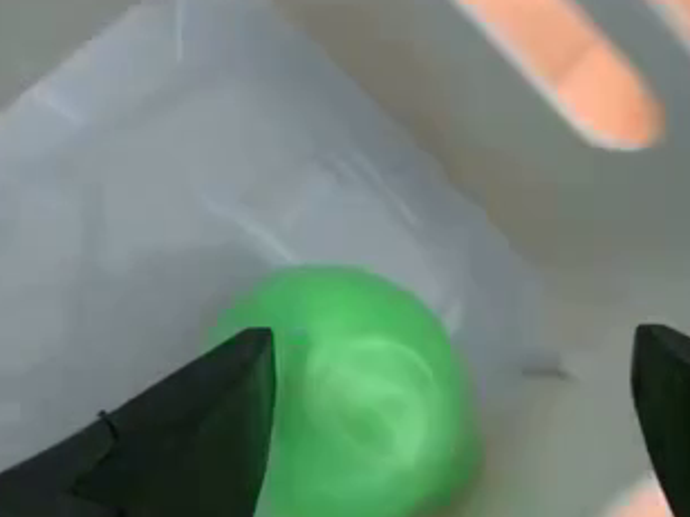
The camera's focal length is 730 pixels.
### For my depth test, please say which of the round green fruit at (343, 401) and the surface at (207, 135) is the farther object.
the surface at (207, 135)

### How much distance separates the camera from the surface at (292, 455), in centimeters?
12.3 centimeters

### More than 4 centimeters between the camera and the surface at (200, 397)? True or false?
true

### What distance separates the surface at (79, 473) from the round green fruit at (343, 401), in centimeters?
6.5 centimeters

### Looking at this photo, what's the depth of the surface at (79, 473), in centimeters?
6.4 centimeters

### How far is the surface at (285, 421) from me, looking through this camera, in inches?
4.8 inches

